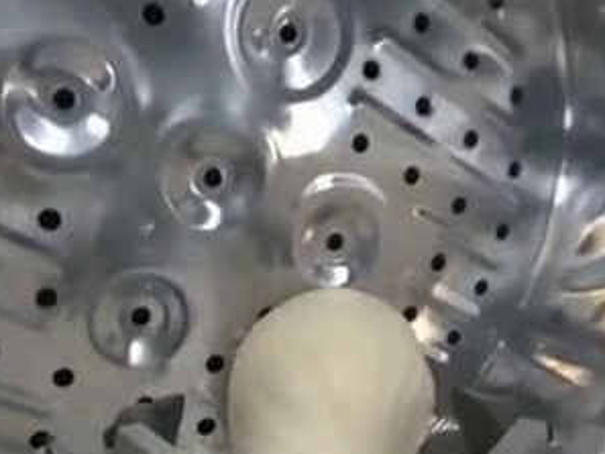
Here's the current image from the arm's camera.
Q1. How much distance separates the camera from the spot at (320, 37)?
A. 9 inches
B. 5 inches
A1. A

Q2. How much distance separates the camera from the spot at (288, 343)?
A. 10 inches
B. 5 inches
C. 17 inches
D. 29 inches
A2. A

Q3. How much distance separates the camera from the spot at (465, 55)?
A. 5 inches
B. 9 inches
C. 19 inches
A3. B

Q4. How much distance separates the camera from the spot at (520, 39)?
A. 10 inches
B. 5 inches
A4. A

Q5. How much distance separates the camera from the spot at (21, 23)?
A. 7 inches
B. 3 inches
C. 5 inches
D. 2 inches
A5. A

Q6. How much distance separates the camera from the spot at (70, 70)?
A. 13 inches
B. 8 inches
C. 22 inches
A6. B

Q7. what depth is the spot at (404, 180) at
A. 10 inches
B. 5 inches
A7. A

